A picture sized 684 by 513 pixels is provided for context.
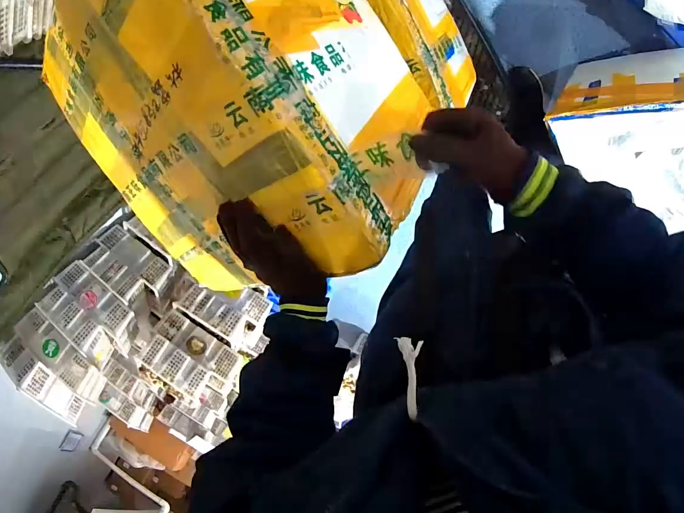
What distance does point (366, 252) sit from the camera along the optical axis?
1.281 feet

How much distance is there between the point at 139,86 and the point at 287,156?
0.21m

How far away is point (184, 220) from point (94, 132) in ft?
0.71

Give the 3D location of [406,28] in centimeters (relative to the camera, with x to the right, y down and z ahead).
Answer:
(9.5, -34.8, 48.0)

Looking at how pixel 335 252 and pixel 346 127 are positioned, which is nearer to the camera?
pixel 346 127

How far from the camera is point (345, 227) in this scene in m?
0.37

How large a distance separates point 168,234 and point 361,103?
1.277 feet

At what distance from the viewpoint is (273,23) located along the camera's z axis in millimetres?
301

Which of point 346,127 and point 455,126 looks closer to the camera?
point 455,126

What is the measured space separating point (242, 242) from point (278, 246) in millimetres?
48

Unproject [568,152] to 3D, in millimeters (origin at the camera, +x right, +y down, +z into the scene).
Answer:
(499, -225, 678)

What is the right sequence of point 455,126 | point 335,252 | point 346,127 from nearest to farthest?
point 455,126, point 346,127, point 335,252

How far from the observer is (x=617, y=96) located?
1.762 ft

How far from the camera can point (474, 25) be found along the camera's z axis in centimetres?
69.2

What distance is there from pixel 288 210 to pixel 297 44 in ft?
0.57

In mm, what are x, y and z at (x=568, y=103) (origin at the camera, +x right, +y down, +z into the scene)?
(482, -322, 628)

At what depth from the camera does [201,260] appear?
58.5cm

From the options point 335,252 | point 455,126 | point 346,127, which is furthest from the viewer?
point 335,252

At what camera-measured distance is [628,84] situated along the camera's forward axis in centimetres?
53.5

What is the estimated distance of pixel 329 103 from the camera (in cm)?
35.1

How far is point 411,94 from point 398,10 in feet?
0.45

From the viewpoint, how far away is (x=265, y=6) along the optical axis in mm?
298
